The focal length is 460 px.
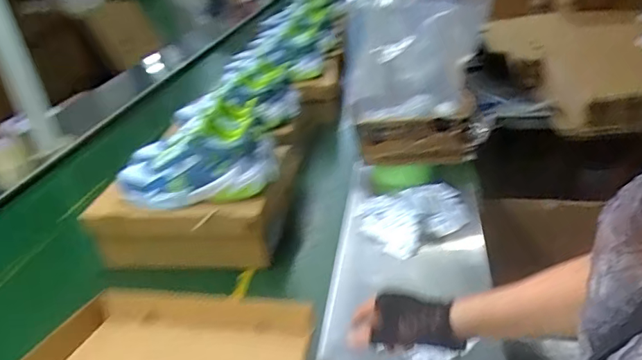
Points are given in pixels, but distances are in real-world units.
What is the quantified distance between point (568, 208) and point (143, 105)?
1.355m

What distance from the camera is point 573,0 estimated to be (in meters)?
2.015

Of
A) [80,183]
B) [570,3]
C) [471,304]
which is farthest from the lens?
[570,3]

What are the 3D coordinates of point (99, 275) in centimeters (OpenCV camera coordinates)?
(-41.8, 18.0, 87.6)

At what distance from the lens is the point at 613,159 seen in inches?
76.43

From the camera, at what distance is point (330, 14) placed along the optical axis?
1.712m

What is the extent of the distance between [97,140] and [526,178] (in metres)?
1.582

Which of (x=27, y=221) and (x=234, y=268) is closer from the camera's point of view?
(x=234, y=268)

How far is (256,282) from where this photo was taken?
793mm

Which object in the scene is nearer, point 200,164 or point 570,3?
point 200,164

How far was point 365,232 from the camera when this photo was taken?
0.841 metres

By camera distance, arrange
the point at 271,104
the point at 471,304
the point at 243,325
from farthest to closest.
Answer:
the point at 271,104, the point at 243,325, the point at 471,304

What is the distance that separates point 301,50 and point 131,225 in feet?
2.590

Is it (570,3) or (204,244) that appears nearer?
(204,244)

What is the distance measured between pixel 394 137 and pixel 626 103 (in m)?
0.540

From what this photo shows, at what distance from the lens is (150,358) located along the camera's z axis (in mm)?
569

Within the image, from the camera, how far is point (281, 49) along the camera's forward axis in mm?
1357

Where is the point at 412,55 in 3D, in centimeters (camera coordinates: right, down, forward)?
(20.1, -27.3, 101.7)

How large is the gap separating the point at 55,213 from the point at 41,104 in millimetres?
478

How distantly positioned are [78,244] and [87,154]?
57.1cm

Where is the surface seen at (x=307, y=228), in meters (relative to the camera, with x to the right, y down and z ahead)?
(-0.027, 0.096, 0.910)

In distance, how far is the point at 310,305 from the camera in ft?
1.969

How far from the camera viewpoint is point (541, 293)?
1.425 ft
